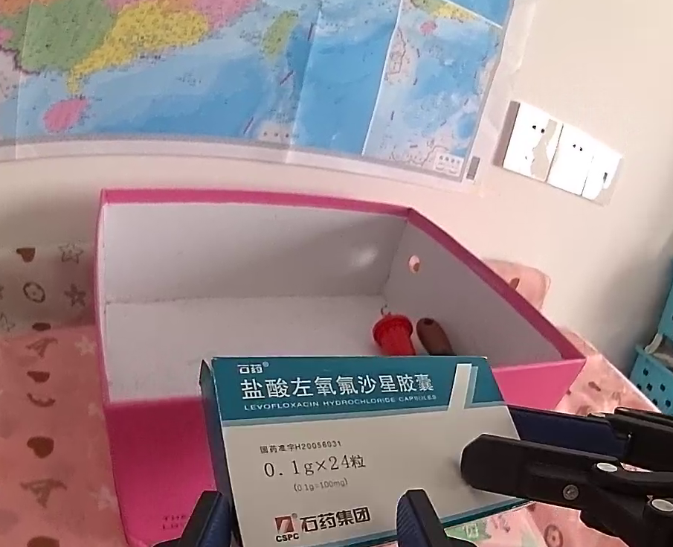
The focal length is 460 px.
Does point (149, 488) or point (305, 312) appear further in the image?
point (305, 312)

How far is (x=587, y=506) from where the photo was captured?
105 millimetres

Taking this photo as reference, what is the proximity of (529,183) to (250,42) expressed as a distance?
1.232ft

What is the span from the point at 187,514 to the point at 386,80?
1.317 ft

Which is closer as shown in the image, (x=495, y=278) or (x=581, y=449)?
(x=581, y=449)

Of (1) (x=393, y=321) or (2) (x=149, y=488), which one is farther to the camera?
(1) (x=393, y=321)

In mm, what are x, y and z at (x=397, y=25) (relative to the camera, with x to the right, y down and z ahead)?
(59, -244, 396)

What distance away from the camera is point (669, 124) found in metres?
0.610

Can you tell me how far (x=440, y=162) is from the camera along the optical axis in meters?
0.487

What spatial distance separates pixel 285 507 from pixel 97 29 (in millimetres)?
373

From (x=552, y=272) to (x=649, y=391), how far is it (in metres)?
0.454

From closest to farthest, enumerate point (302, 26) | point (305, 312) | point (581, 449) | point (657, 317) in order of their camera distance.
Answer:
point (581, 449) < point (302, 26) < point (305, 312) < point (657, 317)

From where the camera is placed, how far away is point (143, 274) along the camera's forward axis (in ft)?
1.215

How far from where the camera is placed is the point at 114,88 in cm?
32.8

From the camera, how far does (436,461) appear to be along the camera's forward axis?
13.7cm

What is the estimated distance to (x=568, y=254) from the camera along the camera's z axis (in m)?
0.636

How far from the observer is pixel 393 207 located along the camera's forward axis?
447mm

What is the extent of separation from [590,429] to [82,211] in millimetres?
399

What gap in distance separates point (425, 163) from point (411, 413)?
0.380 meters

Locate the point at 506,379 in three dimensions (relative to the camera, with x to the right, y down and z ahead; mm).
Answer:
(95, 55, 237)

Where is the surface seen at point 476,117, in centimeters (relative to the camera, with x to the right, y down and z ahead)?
(15.4, -18.0, 47.8)

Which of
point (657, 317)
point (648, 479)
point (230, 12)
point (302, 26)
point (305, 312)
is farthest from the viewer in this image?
point (657, 317)

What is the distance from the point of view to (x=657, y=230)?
2.341 feet
